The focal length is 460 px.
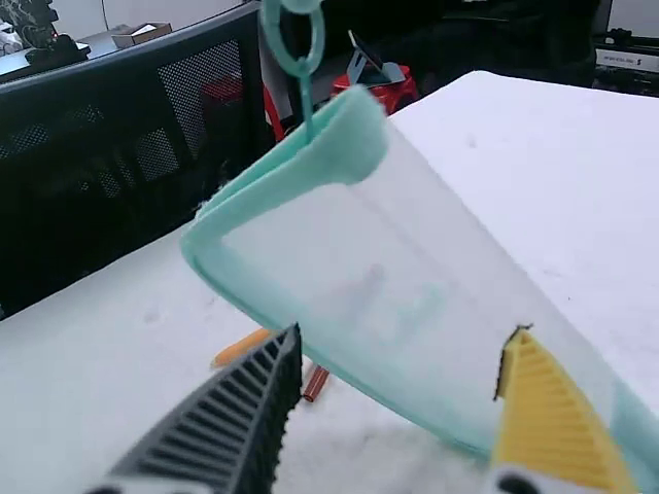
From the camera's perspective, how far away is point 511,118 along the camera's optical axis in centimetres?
60.7

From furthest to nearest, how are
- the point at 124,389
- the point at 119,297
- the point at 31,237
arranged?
1. the point at 31,237
2. the point at 119,297
3. the point at 124,389

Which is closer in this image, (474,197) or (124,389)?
(124,389)

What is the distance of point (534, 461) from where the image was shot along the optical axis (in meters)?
0.085

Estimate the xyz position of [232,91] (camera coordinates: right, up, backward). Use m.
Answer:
(-0.132, 0.208, -0.627)

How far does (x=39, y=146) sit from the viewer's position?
1.674 ft

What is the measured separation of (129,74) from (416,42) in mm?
1599

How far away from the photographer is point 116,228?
2.110 feet

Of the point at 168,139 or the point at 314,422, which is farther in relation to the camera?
the point at 168,139

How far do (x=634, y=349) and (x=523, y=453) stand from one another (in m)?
0.278

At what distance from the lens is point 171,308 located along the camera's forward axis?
43.0 centimetres

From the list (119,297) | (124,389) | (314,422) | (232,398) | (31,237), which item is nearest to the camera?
(232,398)

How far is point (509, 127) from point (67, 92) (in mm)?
504

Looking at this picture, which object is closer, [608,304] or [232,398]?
[232,398]

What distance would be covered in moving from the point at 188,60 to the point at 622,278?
0.490 m

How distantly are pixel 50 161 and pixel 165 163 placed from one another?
0.452 feet

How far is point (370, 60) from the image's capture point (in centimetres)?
171.6

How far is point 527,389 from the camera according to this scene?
104mm

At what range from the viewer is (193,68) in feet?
1.820

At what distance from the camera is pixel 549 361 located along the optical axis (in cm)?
11.1

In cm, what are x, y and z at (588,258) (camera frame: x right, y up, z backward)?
(21.1, -1.1, -38.2)

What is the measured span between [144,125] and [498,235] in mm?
432

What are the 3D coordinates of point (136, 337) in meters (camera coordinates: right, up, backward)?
(-0.170, -0.080, -0.408)
